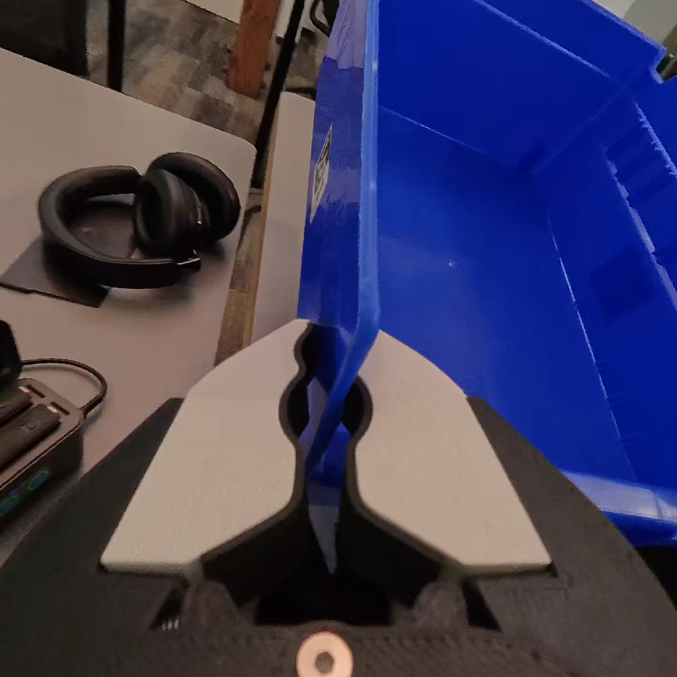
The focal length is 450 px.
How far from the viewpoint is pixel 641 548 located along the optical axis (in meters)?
0.279

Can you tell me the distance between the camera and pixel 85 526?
0.214 feet

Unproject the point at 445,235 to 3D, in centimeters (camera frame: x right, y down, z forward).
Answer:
(6.4, -6.2, 27.5)

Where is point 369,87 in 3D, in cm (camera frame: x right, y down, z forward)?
(0.9, -7.3, 13.4)

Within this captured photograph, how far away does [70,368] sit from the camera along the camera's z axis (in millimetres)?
321

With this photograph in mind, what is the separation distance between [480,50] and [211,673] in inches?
13.50

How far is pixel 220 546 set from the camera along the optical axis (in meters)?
0.063

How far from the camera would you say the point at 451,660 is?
0.048 metres

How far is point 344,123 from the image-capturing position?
155 millimetres

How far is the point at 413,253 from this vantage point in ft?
0.832

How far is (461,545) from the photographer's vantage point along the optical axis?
0.065 meters

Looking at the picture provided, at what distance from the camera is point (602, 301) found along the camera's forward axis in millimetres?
276

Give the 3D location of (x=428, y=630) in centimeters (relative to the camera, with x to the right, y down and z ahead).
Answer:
(1.1, 3.5, 5.2)

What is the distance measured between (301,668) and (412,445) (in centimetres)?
4.2
